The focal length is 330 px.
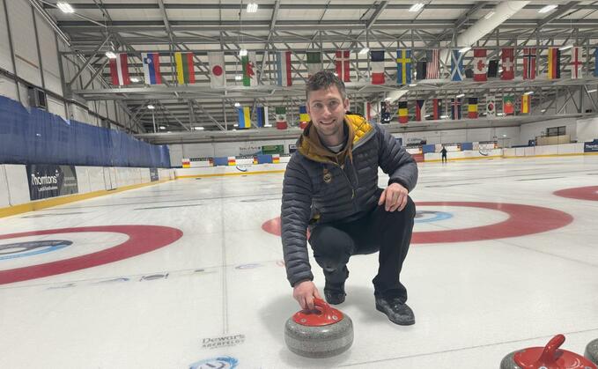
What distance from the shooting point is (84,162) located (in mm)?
8828

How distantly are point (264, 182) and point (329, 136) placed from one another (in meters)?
10.5

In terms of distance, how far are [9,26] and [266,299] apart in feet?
38.3

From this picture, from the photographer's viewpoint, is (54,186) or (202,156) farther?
(202,156)

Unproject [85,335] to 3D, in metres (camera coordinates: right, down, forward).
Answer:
(-0.88, 0.62, 1.35)

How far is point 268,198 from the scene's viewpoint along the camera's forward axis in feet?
20.7

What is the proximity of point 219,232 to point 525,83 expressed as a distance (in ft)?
64.2

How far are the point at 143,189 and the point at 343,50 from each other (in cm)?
917

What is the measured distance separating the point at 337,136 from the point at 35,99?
1204 cm

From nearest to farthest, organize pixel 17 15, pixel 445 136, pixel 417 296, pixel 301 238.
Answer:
pixel 301 238 → pixel 417 296 → pixel 17 15 → pixel 445 136

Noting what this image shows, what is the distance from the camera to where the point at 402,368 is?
1012mm

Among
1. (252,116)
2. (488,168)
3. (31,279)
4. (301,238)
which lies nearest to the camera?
(301,238)

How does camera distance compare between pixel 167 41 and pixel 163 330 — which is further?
pixel 167 41

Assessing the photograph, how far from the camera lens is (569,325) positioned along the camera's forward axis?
121cm

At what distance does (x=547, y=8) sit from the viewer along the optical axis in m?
13.0

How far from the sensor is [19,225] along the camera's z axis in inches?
178

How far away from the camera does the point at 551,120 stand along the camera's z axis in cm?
3138

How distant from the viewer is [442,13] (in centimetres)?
1417

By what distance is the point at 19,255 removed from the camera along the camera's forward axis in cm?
279

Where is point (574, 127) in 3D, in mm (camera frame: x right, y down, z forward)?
(23982, -4980, 28547)

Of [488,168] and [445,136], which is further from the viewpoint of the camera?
[445,136]

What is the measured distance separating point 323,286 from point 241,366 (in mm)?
805

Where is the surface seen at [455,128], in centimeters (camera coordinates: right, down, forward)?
(1605, -577, 3359)
